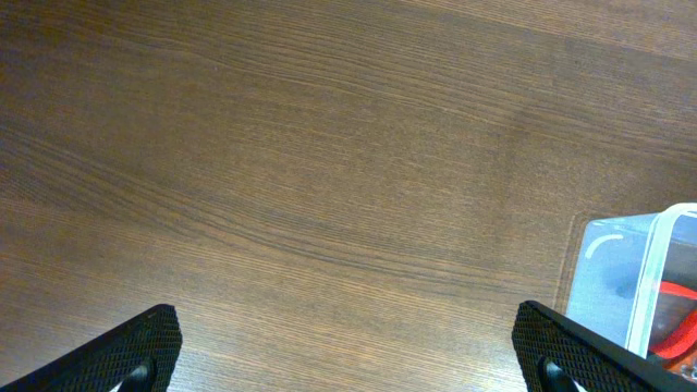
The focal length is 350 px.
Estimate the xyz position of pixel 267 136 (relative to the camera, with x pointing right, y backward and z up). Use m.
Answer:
(-0.080, -0.344, 0.059)

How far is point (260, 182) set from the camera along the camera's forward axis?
34.0 cm

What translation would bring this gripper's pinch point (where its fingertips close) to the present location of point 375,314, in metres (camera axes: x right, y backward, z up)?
(0.025, -0.233, -0.075)

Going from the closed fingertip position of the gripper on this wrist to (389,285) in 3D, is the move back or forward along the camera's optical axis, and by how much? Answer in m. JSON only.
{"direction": "forward", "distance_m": 0.235}

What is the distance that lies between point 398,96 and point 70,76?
0.329 metres

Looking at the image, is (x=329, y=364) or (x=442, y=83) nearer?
(x=329, y=364)

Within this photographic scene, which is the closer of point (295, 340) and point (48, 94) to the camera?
point (295, 340)

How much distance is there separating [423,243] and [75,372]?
0.975 feet

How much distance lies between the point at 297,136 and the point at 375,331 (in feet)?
0.650

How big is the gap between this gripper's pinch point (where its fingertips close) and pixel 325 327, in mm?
249

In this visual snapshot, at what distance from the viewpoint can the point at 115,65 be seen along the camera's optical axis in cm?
35.2

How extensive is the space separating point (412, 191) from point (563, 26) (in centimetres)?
22.6

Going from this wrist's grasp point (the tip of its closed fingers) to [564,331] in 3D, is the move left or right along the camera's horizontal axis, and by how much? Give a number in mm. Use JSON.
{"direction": "right", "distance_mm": 47}

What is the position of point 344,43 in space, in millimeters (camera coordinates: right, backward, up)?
(-5, -351, 153)

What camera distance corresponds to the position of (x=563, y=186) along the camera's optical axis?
13.23 inches

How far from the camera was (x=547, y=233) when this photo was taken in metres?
0.332

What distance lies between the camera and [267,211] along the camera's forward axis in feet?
1.108

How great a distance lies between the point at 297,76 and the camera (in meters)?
0.349

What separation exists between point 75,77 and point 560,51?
1.592 feet

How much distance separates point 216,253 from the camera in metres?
0.335

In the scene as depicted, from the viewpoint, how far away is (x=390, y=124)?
13.52 inches

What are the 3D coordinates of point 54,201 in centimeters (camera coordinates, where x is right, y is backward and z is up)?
(-28.7, -34.1, -0.5)

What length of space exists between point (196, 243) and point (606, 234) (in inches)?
15.29

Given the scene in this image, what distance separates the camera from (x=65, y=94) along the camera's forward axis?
0.350m
